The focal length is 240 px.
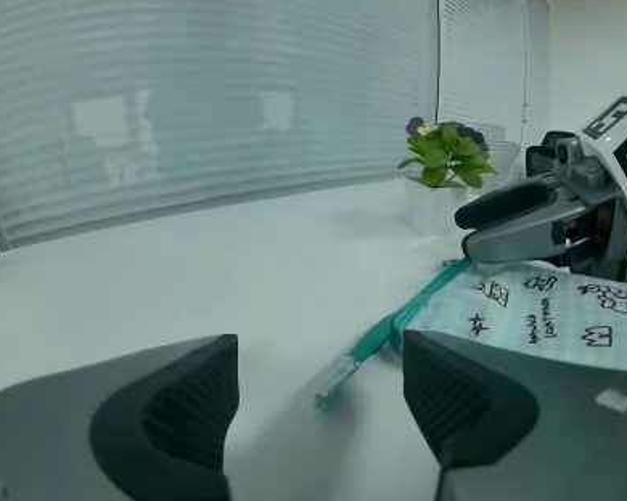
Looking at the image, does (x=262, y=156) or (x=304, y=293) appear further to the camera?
(x=262, y=156)

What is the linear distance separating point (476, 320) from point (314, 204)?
0.331 m

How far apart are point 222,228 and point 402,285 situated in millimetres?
253

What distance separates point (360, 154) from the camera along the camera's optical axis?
561 millimetres

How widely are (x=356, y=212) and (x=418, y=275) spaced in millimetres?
191

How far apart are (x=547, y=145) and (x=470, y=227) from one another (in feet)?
5.418

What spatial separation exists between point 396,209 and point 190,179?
1.207 ft

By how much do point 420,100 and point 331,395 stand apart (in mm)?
753

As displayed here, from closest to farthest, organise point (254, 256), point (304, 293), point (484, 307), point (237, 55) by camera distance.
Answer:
point (484, 307) → point (304, 293) → point (254, 256) → point (237, 55)

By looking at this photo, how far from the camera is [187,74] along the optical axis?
310mm

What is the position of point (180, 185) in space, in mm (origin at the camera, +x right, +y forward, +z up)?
(-235, 387, 109)

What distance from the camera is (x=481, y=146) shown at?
223mm

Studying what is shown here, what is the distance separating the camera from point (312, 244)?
288mm

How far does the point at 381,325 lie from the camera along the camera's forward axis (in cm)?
15.2

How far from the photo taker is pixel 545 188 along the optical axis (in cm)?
15.7

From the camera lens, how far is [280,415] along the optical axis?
0.117 meters

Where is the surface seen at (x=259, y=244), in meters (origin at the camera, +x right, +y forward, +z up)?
(-0.065, 0.290, 0.006)

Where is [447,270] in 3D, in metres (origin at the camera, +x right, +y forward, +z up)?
(0.119, 0.198, -0.020)

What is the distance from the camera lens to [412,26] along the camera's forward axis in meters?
0.458

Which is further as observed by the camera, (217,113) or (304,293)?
(217,113)

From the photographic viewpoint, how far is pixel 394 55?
0.477m

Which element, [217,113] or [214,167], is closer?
[217,113]

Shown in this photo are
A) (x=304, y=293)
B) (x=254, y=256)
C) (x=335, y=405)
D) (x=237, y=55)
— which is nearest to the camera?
(x=335, y=405)
